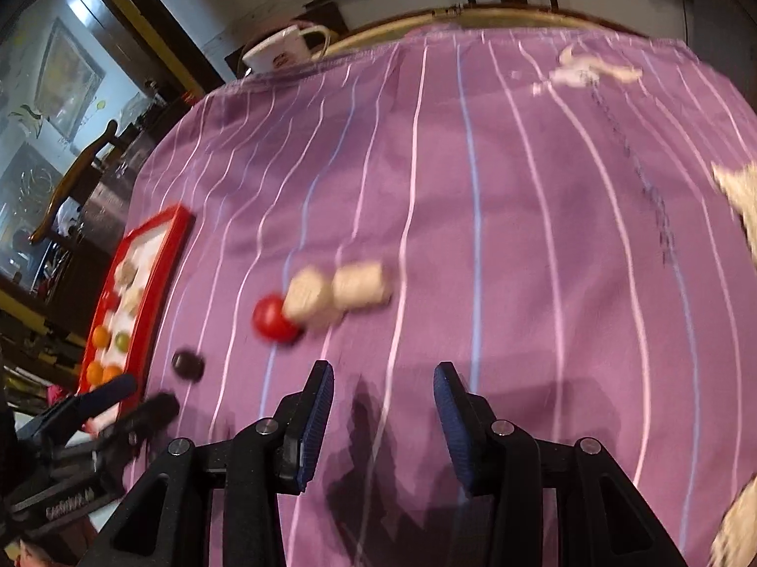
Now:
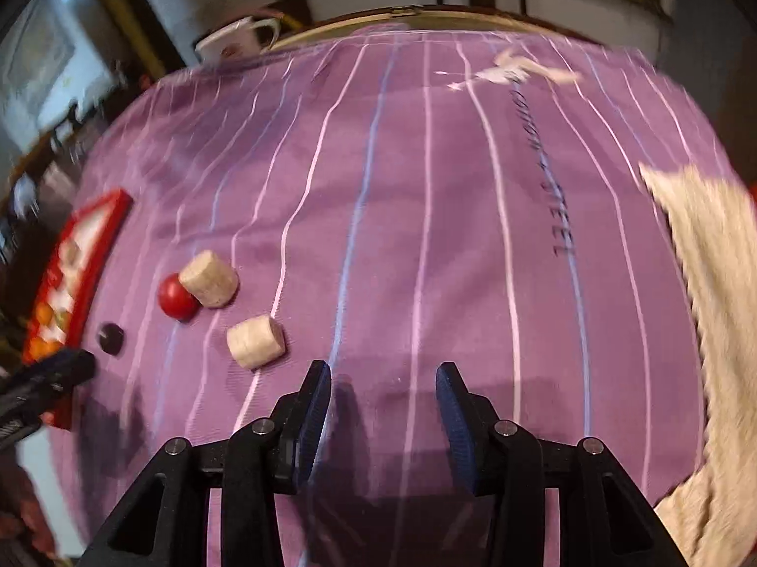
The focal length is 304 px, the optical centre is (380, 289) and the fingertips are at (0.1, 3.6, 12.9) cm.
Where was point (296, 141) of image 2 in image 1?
[388, 148]
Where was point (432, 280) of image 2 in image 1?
[568, 290]
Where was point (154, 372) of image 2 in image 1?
[250, 402]
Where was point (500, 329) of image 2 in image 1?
[631, 336]
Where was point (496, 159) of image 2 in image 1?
[601, 166]
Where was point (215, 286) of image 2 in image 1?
[325, 305]
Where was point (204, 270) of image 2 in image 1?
[308, 287]
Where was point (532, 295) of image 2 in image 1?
[652, 302]
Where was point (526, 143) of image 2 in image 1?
[621, 148]
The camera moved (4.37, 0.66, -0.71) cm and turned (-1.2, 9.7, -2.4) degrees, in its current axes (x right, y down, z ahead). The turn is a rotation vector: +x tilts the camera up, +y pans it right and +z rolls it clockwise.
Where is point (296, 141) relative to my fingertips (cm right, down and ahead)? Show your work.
Match in image 1: (388, 148)
Lens distortion: too large to triangulate
Depth ≈ 22.8 cm
Right of the camera ≈ -7.1 cm
Down from the camera ≈ -12.5 cm
Offset = (right, down, depth) − fingertips = (-7.1, -12.5, 22.8) − (0.1, 3.6, 12.9) = (-7.2, -16.1, 9.9) cm
Between the fingers? no
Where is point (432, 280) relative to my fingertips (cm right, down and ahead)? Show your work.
Match in image 1: (568, 290)
Lens distortion: too large to triangulate
Depth ≈ 15.5 cm
Right of the camera = (x − centre x) × depth / focal length = (432 − 380) × 15.5 / 304 = 2.7 cm
Down from the camera = (y − centre y) × depth / focal length = (280 − 289) × 15.5 / 304 = -0.5 cm
Offset = (right, down, depth) − fingertips = (2.7, -0.5, 15.5) − (0.1, 3.6, 12.9) = (2.6, -4.1, 2.6) cm
Between the fingers? no
